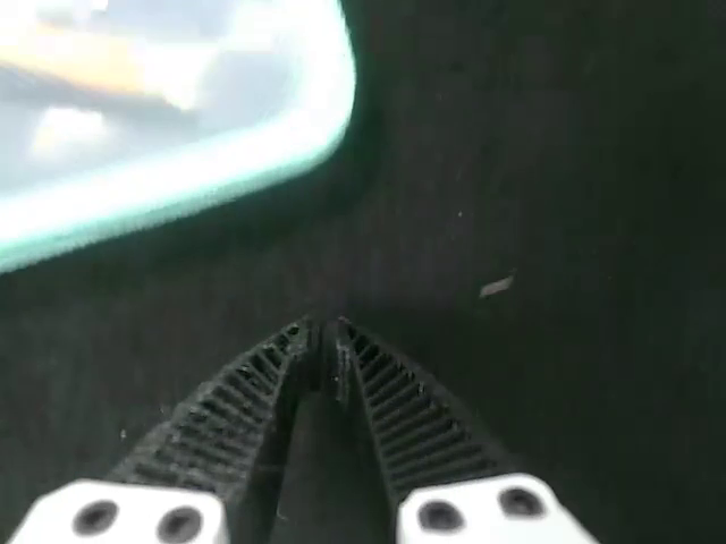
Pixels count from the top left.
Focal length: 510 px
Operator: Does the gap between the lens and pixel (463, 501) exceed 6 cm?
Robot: yes
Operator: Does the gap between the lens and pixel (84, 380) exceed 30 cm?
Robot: no
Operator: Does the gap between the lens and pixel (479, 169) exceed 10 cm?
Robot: yes
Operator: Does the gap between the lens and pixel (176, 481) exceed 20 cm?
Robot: no
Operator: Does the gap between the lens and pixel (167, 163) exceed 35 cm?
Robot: no
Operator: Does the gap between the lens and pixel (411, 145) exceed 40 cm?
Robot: no
